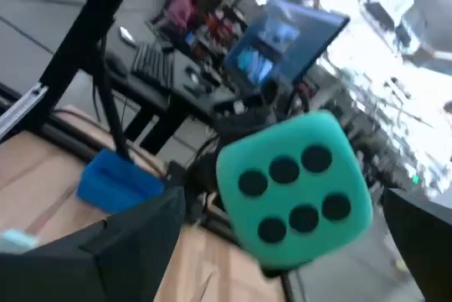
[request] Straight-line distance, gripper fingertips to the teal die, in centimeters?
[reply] 5.0 centimeters
